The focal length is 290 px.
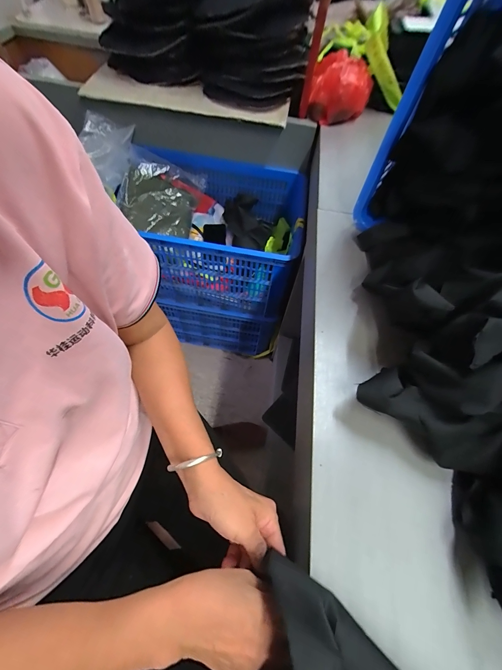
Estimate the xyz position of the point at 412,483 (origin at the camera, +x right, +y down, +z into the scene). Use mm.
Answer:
(211, 195, 374)

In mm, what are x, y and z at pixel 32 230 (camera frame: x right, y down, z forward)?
(-140, -67, 183)

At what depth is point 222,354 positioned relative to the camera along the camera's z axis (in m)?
1.26

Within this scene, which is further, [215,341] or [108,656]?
[215,341]

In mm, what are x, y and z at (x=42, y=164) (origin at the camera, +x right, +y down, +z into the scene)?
(-128, -104, 175)

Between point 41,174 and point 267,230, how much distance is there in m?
0.84

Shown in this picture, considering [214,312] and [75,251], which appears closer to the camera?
[75,251]

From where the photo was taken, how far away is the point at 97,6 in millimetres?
1002

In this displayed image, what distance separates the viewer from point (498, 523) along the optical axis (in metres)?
0.33

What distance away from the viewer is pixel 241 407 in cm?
114.2

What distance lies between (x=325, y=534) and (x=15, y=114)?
46.7 centimetres

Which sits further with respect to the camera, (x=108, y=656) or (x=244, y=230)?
(x=244, y=230)

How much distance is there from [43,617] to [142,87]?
1.13 meters

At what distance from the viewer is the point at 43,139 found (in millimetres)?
171

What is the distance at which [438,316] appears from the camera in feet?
1.22

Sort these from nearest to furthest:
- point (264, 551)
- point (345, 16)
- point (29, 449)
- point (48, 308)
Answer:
1. point (48, 308)
2. point (29, 449)
3. point (264, 551)
4. point (345, 16)

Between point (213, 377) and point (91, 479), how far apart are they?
0.91m

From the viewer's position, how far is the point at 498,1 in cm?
48.2

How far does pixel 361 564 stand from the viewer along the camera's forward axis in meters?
0.33

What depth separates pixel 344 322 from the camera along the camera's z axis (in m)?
0.49

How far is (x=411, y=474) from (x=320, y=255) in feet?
1.30

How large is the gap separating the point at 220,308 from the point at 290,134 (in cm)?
59.1

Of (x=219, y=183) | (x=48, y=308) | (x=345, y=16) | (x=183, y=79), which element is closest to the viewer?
(x=48, y=308)
